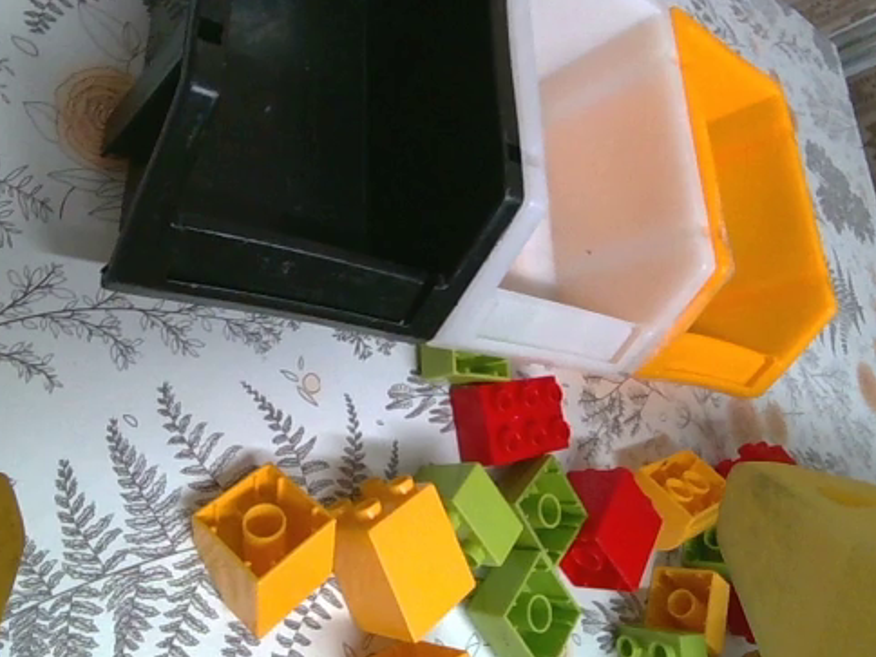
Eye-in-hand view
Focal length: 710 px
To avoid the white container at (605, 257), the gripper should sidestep left.
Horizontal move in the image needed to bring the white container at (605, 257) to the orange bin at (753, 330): right.
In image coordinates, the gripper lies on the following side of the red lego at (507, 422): left.
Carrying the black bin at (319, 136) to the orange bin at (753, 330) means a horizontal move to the right in the frame.
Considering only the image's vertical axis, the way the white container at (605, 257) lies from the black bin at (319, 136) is down.
